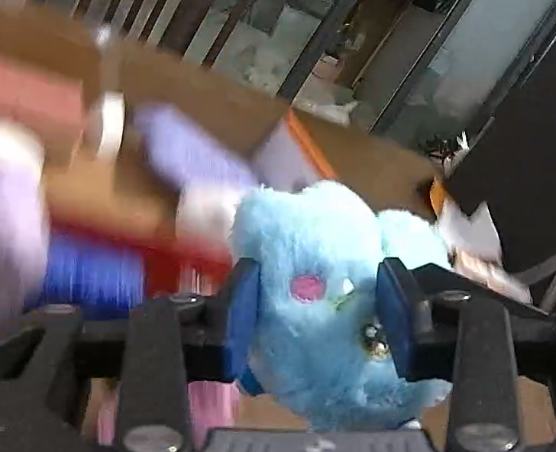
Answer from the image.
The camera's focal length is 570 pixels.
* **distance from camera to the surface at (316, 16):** 226.5 cm
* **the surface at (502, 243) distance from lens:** 70.9 cm
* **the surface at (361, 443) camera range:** 6.5 cm
